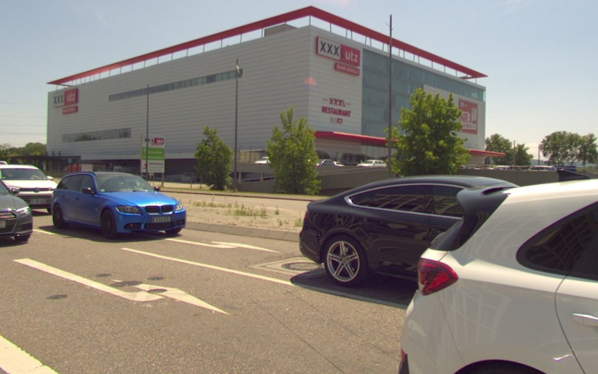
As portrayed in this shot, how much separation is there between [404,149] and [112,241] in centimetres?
2978

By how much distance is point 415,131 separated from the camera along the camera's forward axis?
34.5 meters

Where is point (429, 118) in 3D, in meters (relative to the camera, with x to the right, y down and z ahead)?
(9.32, -4.81, 35.85)

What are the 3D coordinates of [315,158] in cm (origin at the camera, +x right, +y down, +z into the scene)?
(145, -252, 4476)

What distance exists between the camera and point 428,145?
33859 mm

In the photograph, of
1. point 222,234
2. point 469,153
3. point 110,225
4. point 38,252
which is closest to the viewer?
point 38,252

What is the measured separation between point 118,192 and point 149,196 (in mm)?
725

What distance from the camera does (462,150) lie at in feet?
112

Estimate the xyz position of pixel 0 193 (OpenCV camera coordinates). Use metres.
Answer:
(-6.35, 0.14, 10.42)

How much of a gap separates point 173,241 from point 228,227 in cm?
172

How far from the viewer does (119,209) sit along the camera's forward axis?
10.6 metres

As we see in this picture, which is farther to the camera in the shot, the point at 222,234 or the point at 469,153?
the point at 469,153

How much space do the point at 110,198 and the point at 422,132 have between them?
87.9 ft

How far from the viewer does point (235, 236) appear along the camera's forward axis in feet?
36.9

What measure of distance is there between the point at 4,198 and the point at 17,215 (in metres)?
0.59

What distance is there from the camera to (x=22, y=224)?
9921 millimetres

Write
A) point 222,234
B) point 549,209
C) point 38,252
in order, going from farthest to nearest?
point 222,234 > point 38,252 > point 549,209

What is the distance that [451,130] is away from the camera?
34323 millimetres

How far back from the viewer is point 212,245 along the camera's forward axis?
9898 mm

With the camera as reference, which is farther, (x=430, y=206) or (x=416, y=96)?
(x=416, y=96)

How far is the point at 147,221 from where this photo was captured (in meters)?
10.7

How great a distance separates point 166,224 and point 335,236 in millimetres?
5867

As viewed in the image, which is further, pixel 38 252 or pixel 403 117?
pixel 403 117
